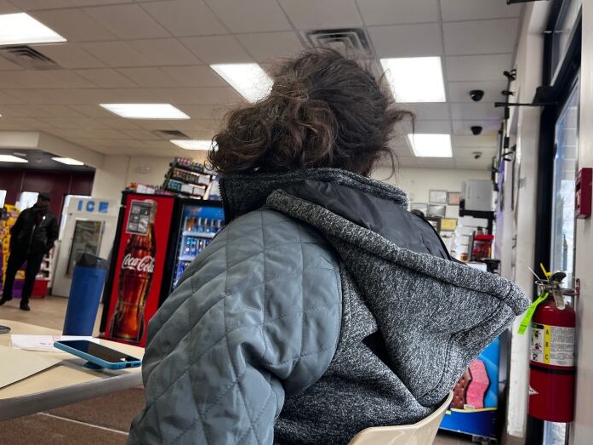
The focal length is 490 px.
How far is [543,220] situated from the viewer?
8.46 ft

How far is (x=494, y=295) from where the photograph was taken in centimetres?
71

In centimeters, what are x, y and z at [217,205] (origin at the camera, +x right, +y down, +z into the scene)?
(-60, -13, 369)

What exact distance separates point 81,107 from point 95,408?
5.70m

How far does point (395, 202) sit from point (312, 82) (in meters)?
0.25

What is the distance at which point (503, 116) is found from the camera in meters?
5.66

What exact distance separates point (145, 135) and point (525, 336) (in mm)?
7395

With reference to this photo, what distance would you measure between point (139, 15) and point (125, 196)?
5.55 feet

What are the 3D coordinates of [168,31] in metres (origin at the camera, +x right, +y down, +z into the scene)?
(-1.20, -1.80, 4.57)

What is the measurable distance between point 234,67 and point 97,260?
12.2ft

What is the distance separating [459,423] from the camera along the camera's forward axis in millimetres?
3047

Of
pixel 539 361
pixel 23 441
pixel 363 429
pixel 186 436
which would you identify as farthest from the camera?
pixel 23 441

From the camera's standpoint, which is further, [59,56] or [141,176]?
[141,176]

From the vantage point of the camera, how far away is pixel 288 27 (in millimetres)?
4238

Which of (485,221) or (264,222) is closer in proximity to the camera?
(264,222)

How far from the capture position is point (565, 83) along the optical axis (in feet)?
7.36

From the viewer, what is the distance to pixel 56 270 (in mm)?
8304

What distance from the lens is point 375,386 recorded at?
2.29 feet

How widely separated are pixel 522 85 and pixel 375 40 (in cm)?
153

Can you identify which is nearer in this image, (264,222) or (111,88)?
(264,222)

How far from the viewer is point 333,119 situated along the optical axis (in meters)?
0.82

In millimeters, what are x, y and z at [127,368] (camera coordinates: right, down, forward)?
(-367, 317, 1047)

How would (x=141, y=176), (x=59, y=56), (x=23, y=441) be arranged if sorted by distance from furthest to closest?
(x=141, y=176), (x=59, y=56), (x=23, y=441)
